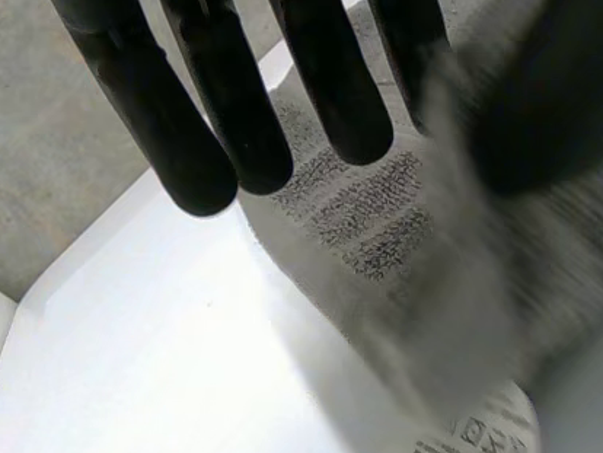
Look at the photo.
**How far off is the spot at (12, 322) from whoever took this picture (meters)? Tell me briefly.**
The camera sees the spot at (12, 322) at a depth of 0.624 meters.

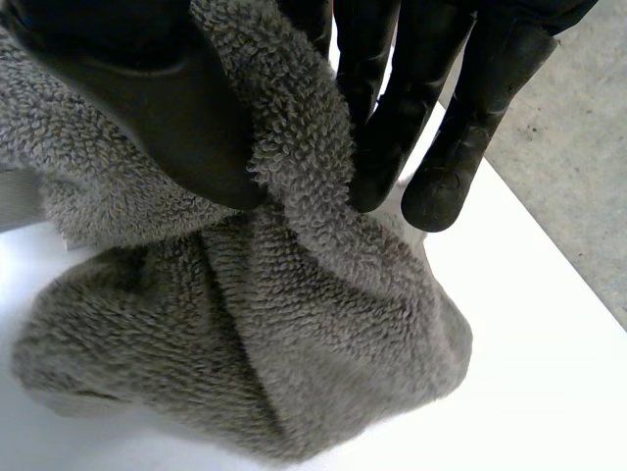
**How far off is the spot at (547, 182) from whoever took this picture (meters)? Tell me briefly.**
The camera sees the spot at (547, 182) at a depth of 0.567 meters.

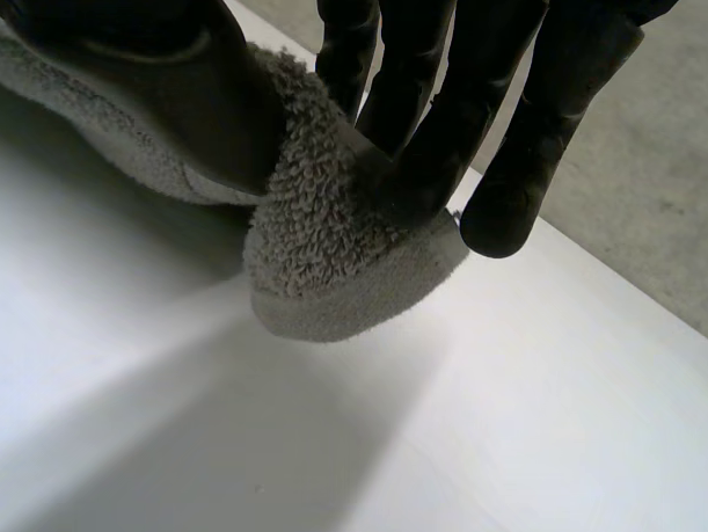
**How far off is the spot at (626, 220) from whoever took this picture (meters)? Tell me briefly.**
The camera sees the spot at (626, 220) at a depth of 0.614 meters.

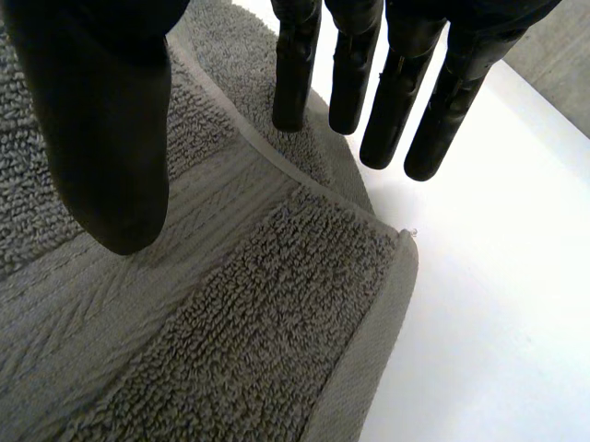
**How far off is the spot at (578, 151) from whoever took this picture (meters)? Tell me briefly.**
The camera sees the spot at (578, 151) at a depth of 0.428 meters.

